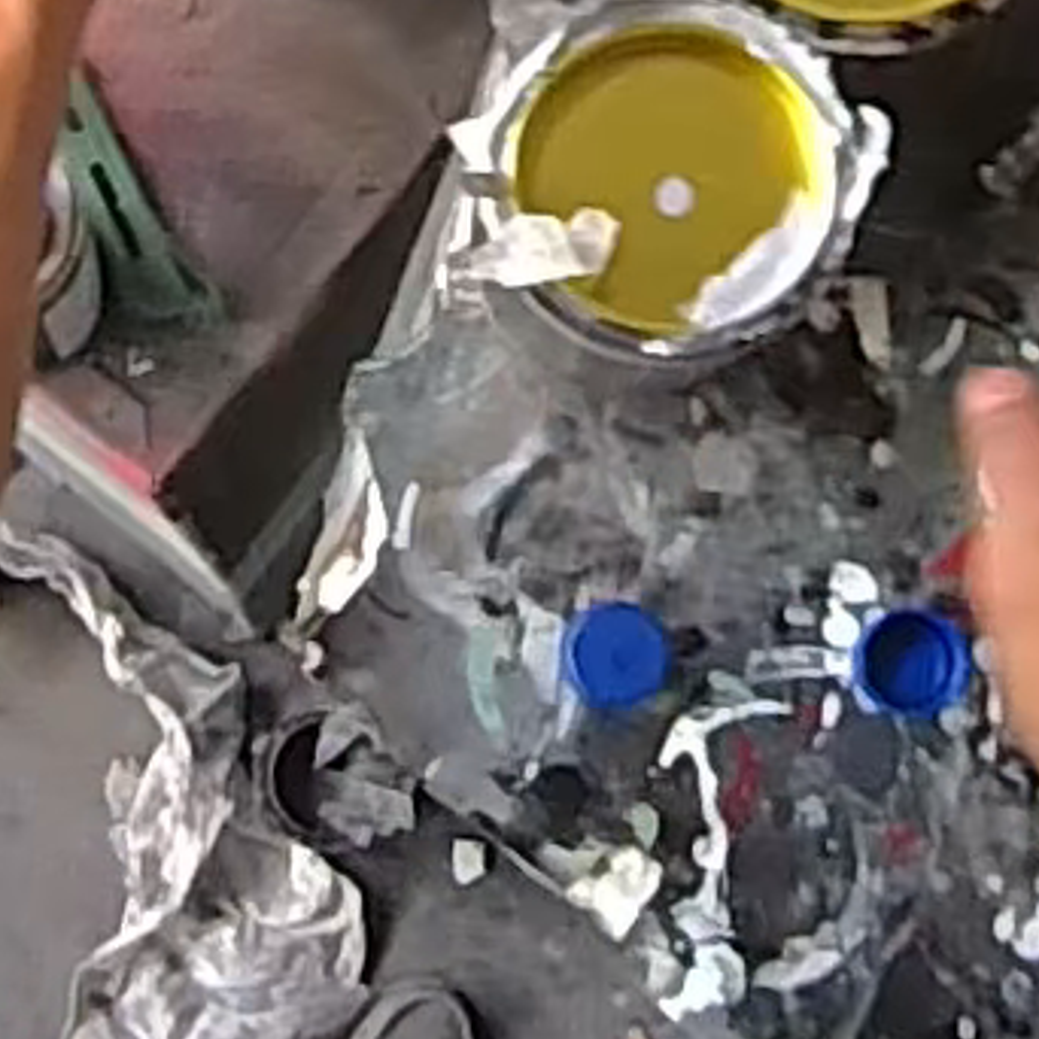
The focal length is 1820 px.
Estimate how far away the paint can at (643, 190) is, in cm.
52.6
